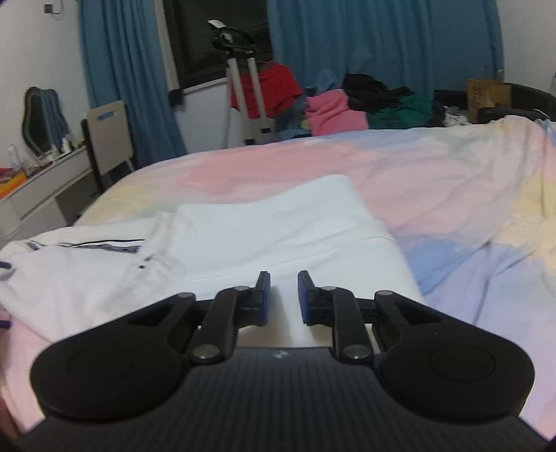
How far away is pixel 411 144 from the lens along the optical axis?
18.78 inches

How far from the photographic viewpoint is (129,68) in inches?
55.76

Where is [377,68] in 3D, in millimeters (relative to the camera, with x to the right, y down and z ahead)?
(583, -934, 1332)

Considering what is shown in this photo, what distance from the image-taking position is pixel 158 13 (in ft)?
4.226

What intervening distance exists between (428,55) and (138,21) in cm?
197.4

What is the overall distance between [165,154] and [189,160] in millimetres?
1348

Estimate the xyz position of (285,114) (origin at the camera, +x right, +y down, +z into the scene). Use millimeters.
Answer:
(10, -596, 1388)

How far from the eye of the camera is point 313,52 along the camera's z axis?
1.321m

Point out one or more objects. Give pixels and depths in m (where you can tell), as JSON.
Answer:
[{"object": "pastel bed sheet", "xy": [434, 194], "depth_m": 0.322}, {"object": "white desk", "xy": [38, 194]}, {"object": "white garment", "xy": [271, 229]}, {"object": "dark-striped collar", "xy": [104, 248]}, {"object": "garment steamer stand", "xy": [243, 83]}]

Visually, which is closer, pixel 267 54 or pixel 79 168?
pixel 79 168

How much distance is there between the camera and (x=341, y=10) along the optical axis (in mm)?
1151

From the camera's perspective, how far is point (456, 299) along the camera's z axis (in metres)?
0.178

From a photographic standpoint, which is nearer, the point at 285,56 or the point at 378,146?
the point at 378,146

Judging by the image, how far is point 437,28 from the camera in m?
1.075

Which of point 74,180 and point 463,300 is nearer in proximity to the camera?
point 463,300

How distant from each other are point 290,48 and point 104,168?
127.3 cm

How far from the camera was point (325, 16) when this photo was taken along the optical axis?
46.81 inches

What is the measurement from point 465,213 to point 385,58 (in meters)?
1.468
